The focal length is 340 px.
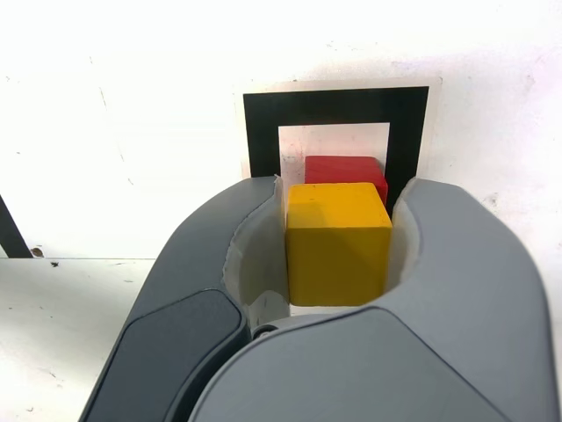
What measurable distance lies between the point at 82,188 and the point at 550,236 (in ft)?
0.98

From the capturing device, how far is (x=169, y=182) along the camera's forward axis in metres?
0.21

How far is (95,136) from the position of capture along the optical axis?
20.2 centimetres

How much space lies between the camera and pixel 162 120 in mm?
195

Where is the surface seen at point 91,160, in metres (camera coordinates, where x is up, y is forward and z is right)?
(0.031, 0.210, -0.115)

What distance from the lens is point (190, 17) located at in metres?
0.17

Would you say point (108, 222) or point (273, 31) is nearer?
point (273, 31)

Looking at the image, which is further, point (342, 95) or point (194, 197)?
point (194, 197)

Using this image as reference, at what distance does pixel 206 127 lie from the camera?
7.68 inches

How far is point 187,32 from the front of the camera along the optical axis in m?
0.17

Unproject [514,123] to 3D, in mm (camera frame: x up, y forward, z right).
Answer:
(47, 182, 127)

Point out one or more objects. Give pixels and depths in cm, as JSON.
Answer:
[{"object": "yellow cube", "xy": [338, 240], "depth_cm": 12.6}, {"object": "red cube", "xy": [344, 168], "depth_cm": 18.4}]

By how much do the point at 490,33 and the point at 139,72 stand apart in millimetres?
178

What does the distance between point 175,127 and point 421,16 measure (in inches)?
5.49

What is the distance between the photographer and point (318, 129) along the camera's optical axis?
7.54 inches

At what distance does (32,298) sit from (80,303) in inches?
1.57

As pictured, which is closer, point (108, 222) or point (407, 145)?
point (407, 145)

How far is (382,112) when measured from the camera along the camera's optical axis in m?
0.18
